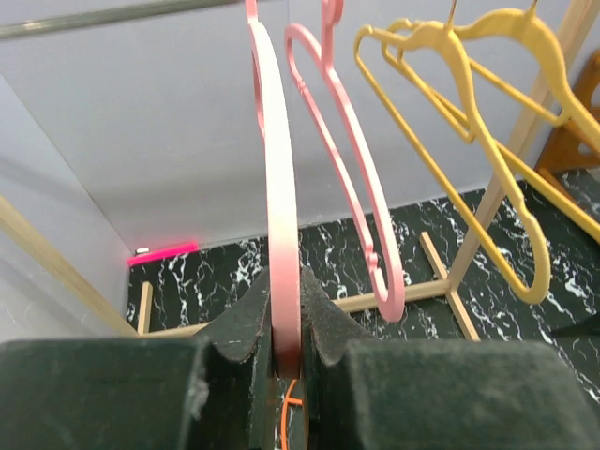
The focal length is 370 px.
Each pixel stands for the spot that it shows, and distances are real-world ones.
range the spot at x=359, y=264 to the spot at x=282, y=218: 698 mm
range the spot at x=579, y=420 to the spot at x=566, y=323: 794 mm
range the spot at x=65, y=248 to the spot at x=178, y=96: 313 mm
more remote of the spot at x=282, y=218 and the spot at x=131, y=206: The spot at x=131, y=206
